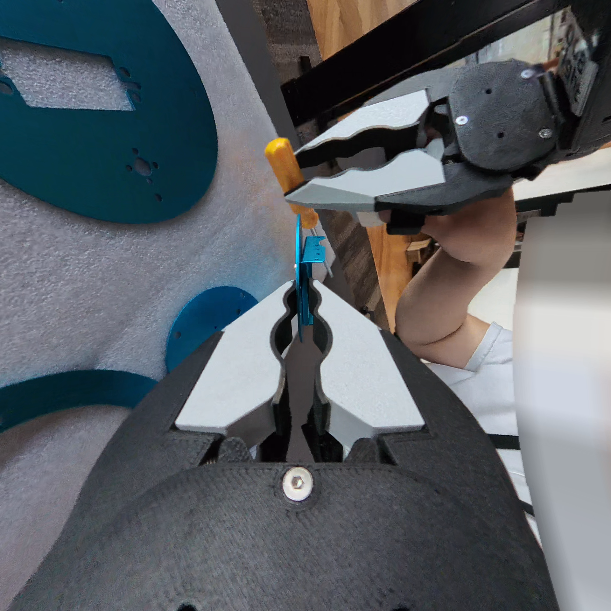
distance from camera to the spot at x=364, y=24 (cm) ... 201.8
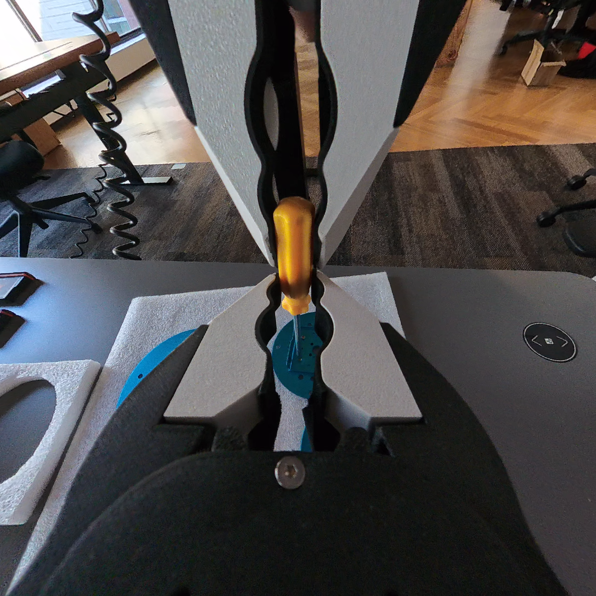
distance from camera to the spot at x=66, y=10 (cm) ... 305.7
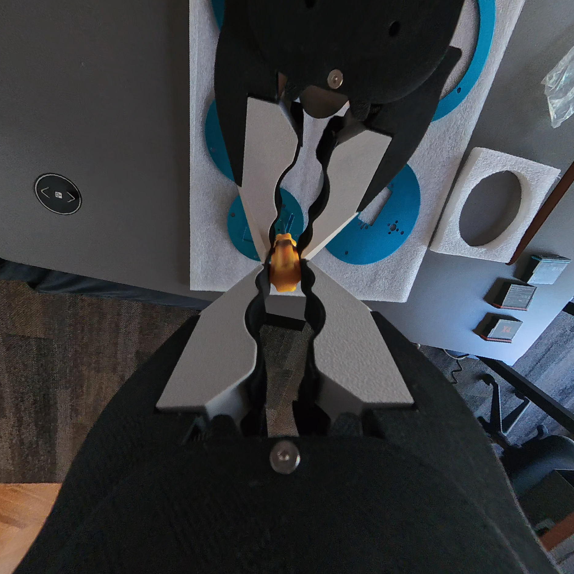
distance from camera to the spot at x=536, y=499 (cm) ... 89.0
